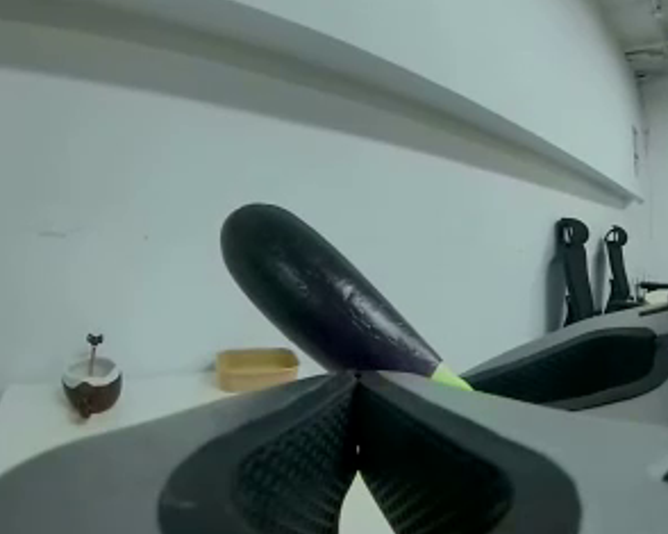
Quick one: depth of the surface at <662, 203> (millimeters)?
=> approximately 2989 millimeters
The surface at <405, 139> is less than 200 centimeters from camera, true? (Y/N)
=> Y
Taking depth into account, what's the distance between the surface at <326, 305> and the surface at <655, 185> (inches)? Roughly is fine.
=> approximately 191 inches
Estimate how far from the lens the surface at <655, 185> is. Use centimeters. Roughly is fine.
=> approximately 303 centimeters
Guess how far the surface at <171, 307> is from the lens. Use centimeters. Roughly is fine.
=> approximately 68 centimeters
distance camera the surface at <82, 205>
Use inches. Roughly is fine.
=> approximately 22 inches
